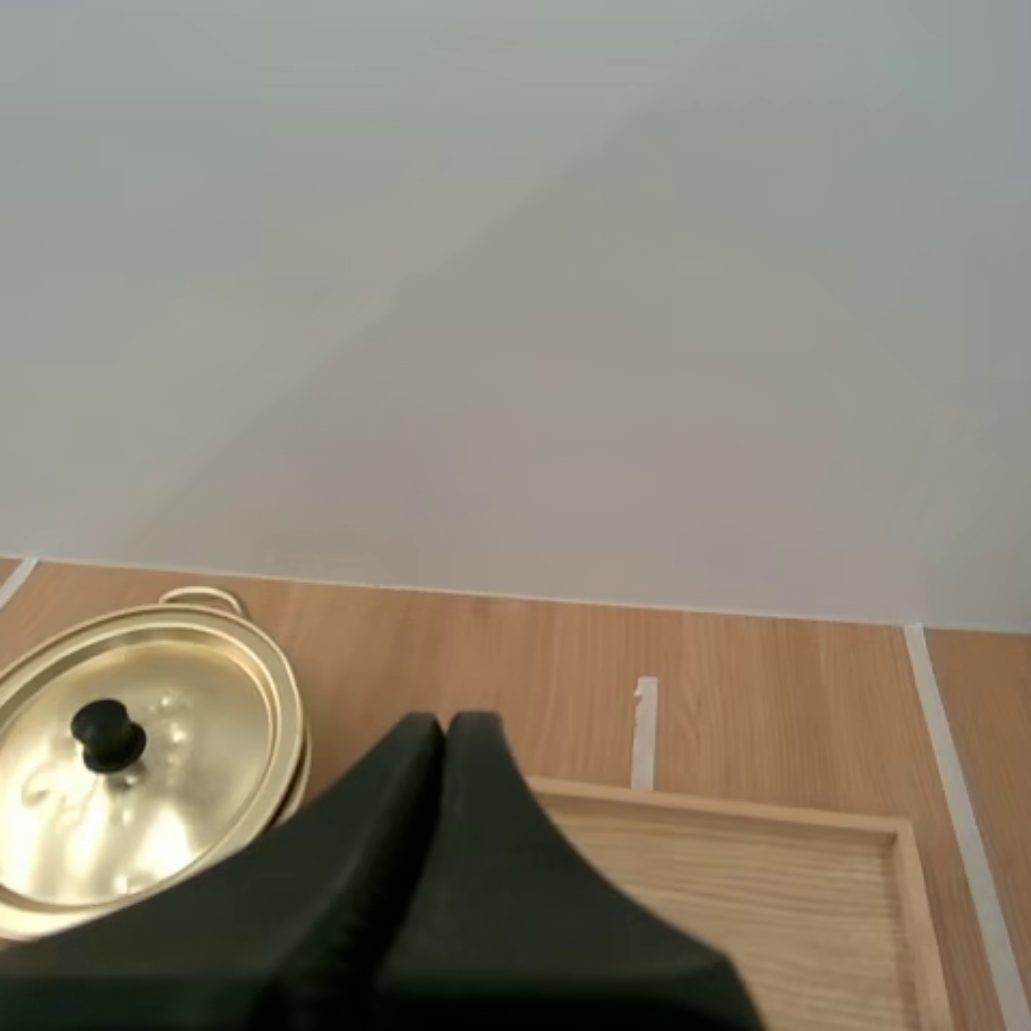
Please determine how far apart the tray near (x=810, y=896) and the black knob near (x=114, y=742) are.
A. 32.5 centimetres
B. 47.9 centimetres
A
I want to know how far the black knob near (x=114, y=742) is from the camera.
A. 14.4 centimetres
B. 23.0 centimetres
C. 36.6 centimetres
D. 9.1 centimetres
C
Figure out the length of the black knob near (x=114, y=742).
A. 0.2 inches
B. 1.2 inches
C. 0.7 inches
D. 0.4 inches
B
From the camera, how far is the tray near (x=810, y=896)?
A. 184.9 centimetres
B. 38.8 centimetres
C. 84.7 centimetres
B
